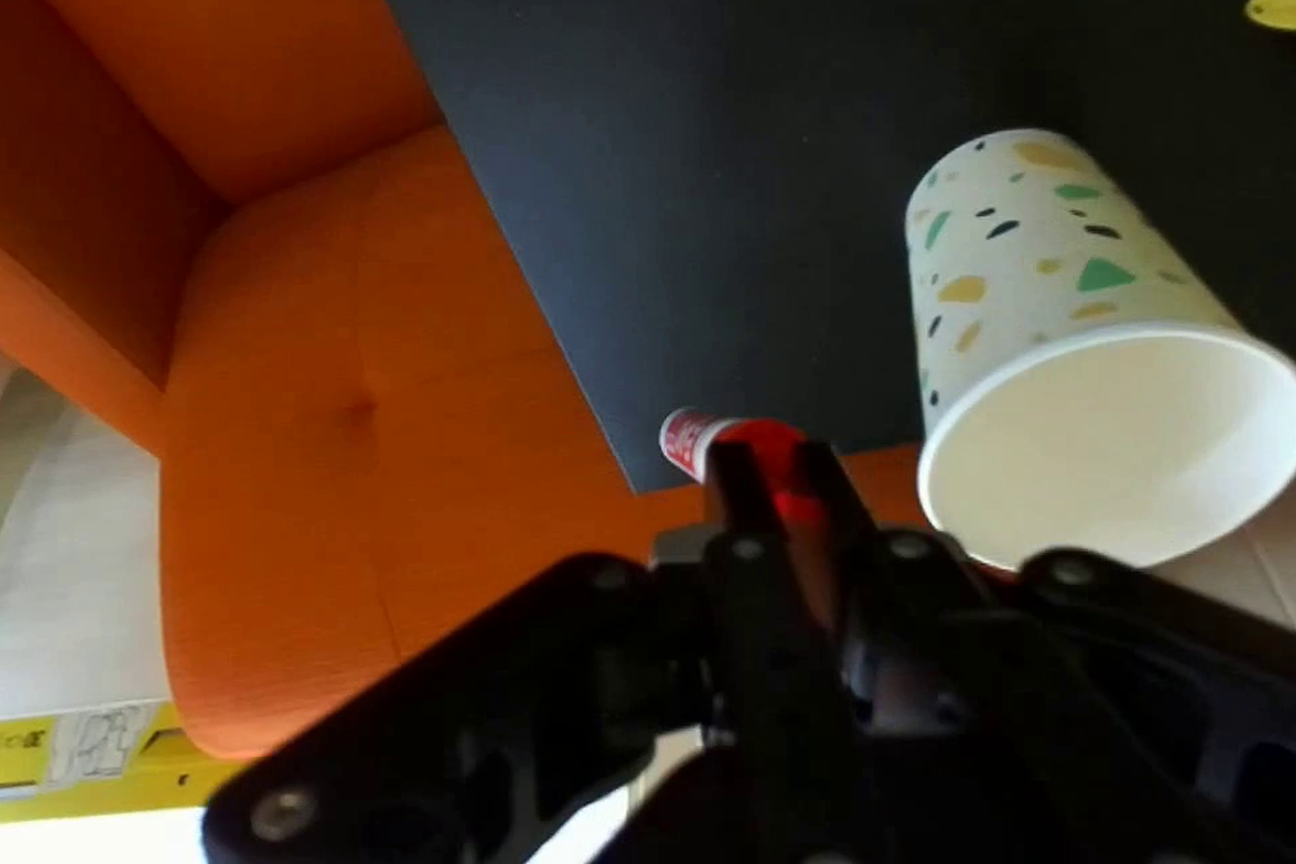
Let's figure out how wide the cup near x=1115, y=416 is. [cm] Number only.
11.7

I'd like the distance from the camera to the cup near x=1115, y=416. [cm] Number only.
25.8

